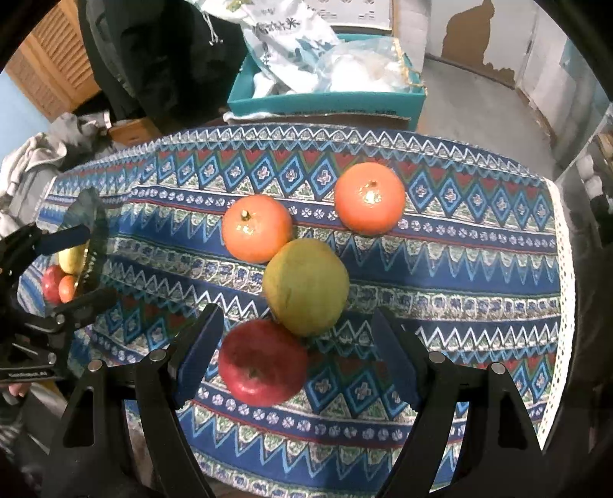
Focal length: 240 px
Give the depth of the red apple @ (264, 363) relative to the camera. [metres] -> 0.149 metres
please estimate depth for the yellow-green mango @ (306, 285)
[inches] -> 6.4 inches
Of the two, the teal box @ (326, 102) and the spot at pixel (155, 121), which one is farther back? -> the spot at pixel (155, 121)
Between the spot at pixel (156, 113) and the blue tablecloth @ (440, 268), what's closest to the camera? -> the blue tablecloth @ (440, 268)
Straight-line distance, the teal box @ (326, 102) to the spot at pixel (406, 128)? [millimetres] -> 158 millimetres
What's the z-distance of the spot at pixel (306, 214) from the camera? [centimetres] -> 24.5 centimetres
